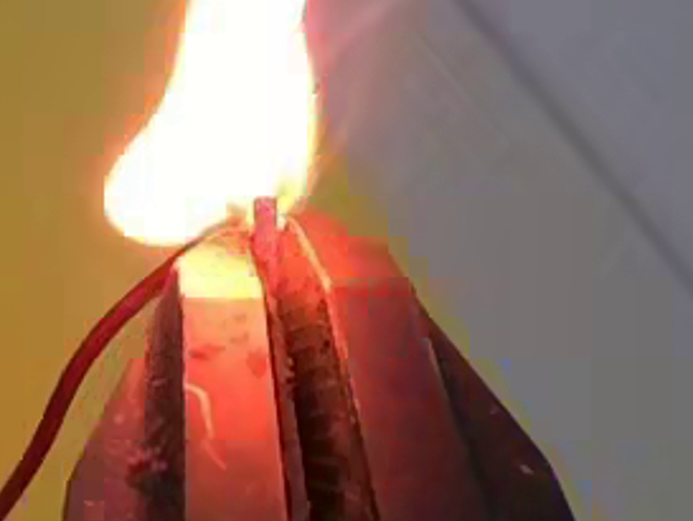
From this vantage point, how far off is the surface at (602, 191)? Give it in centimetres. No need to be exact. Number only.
67
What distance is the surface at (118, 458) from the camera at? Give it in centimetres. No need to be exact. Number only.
7
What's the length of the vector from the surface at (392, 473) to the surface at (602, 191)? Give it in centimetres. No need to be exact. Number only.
62
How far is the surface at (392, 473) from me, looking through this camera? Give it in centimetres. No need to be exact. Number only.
7
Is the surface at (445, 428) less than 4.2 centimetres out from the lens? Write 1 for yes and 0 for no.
0
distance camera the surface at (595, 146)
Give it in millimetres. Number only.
695
